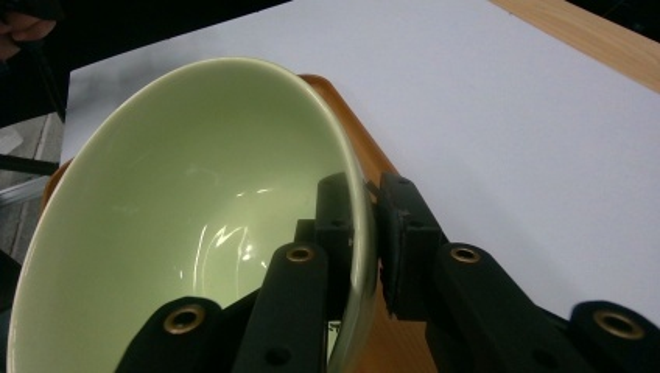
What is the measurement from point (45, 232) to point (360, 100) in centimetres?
26.1

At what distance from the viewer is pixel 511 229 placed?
221 mm

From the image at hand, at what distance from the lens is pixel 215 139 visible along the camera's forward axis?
0.529 ft

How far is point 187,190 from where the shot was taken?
16.8 cm

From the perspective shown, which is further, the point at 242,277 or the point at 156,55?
the point at 156,55

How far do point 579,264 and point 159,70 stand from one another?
45.8 cm

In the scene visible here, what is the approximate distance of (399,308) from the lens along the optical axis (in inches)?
3.01

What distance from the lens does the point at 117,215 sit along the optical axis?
153 millimetres

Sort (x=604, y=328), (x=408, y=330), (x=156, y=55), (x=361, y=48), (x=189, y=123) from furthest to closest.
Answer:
(x=156, y=55)
(x=361, y=48)
(x=408, y=330)
(x=189, y=123)
(x=604, y=328)

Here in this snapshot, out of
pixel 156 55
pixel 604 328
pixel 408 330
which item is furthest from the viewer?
pixel 156 55

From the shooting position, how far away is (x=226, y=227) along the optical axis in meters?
0.172

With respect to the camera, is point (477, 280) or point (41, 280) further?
point (41, 280)

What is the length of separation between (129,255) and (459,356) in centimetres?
14.9

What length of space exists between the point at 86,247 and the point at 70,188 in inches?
0.99

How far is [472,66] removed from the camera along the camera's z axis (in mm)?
332

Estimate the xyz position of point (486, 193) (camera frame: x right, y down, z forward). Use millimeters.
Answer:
(113, 4, 241)

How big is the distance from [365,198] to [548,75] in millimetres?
314

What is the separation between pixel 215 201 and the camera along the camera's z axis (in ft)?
0.564

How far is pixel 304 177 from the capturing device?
0.157 meters

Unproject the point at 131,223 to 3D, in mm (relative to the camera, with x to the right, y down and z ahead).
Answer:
(-93, 17, 158)

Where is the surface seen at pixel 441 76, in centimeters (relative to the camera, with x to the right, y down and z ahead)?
(11.0, -10.8, 32.9)

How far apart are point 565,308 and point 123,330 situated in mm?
222

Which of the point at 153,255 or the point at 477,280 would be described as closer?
the point at 477,280
